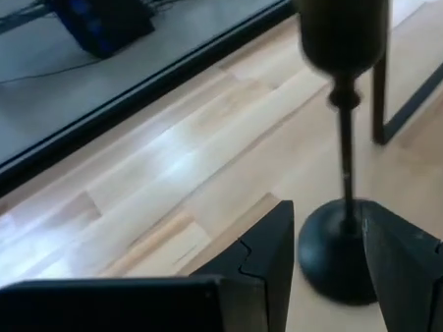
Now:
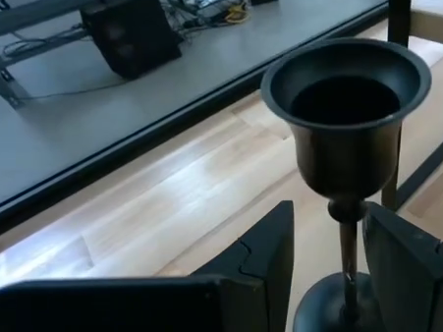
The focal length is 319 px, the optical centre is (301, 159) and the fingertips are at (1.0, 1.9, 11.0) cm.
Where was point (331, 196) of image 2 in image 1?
[330, 72]
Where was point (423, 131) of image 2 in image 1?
[408, 72]
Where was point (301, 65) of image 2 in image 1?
out of view
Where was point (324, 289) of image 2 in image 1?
[323, 213]
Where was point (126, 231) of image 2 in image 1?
[130, 182]
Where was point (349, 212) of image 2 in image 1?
[345, 95]
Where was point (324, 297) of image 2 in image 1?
[325, 216]
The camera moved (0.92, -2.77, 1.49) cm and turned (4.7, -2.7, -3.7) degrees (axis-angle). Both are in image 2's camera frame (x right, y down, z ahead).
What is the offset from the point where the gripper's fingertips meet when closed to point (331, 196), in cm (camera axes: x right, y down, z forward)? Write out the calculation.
Same point in image 1: (330, 72)
Lens distortion: small
Corrected for the turn = (330, 72) rotated by (-4.7, 2.7, 3.7) degrees = (349, 102)
Parallax in y = 102 − 196 = -94 px
Pixels from centre = 102 − 159 = -57 px
Depth = (focal length × move down − pixels from centre × move ahead) ÷ parallax = (319 × (-2.77) − (-57) × 1.49) ÷ (-94) = (-883.63 − (-84.93)) ÷ (-94) = -798.7 ÷ (-94) = 8.5 cm
Right of the camera = (x − centre x) × depth ÷ focal length = (331 − 301) × 8.5 ÷ 319 = 0.8 cm
Down from the camera = (y − centre y) × depth ÷ focal length = (196 − 159) × 8.5 ÷ 319 = 1.0 cm
Offset = (right, down, depth) − fingertips = (0.8, 1.0, 8.5) − (1.0, 1.9, 11.0) = (-0.2, -0.9, -2.5) cm
Between the fingers? maybe
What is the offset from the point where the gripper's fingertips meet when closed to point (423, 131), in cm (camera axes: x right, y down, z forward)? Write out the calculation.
Same point in image 1: (408, 72)
Lens distortion: small
Corrected for the turn = (408, 72) rotated by (-4.7, 2.7, 3.7) degrees = (427, 106)
Parallax in y = 106 − 131 = -25 px
Pixels from centre = 106 − 159 = -53 px
Depth = (focal length × move down − pixels from centre × move ahead) ÷ parallax = (319 × (-2.77) − (-53) × 1.49) ÷ (-25) = (-883.63 − (-78.97)) ÷ (-25) = -804.66 ÷ (-25) = 32.2 cm
Right of the camera = (x − centre x) × depth ÷ focal length = (423 − 301) × 32.2 ÷ 319 = 12.3 cm
Down from the camera = (y − centre y) × depth ÷ focal length = (131 − 159) × 32.2 ÷ 319 = -2.8 cm
Offset = (right, down, depth) − fingertips = (12.3, -2.8, 32.2) − (1.0, 1.9, 11.0) = (11.3, -4.7, 21.2) cm
Between the fingers? no
